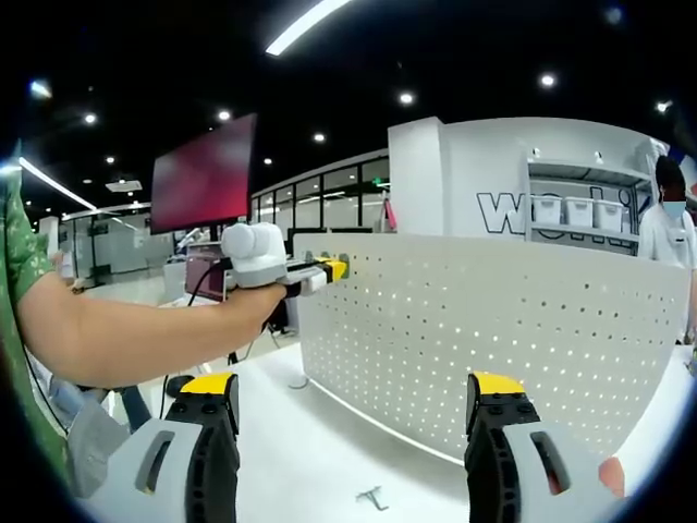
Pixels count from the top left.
Question: Estimate how far from the lens pixel (273,250) is. (Unit: meters) Leave out the unit.
Answer: 0.258

Question: Of pixel (205,336) and pixel (509,386), which has the smaller depth?
Answer: pixel (509,386)

Question: What's the z-distance of pixel (363,187) from the camera? (Unit: meters) Leave out the unit.
Answer: 4.052

Question: From the camera, how far is pixel (236,226)? (Unit: meters) Leave out the unit.
Answer: 0.224

